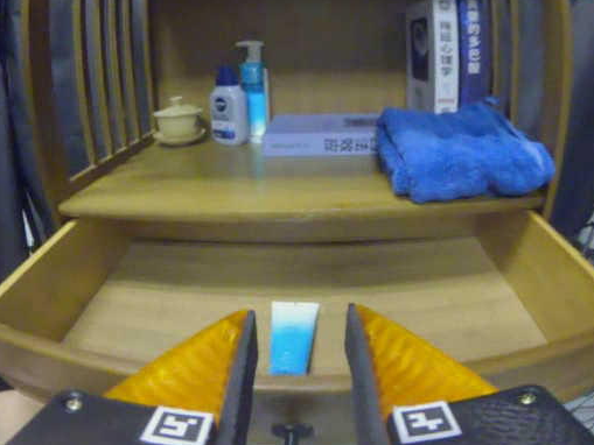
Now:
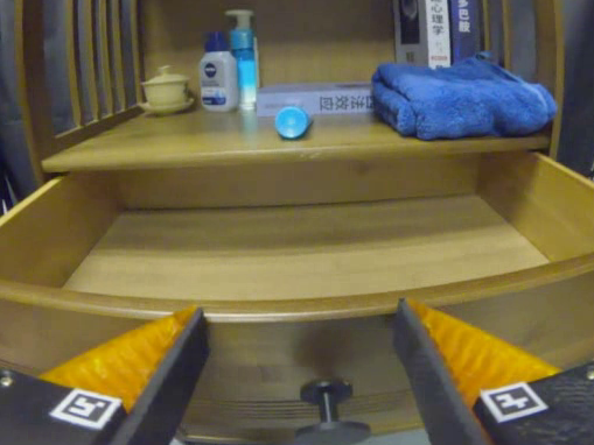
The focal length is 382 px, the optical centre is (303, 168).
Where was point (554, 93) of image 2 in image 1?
[554, 149]
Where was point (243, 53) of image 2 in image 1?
[252, 87]
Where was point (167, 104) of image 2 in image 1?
[179, 136]
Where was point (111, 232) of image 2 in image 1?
[124, 262]
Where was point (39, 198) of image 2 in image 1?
[56, 243]
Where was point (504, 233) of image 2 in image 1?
[492, 281]
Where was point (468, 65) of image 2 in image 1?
[473, 112]
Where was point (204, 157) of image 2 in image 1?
[207, 212]
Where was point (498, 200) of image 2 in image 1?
[492, 246]
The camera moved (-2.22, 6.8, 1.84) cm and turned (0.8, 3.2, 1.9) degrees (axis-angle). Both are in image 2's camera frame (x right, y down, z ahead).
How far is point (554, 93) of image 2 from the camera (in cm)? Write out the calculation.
In image 1: (554, 149)
Lens distortion: too large to triangulate
Depth by eye ~ 32.2 cm
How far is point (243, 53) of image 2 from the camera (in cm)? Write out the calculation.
In image 1: (252, 87)
Lens distortion: too large to triangulate
Depth by eye ~ 56.4 cm
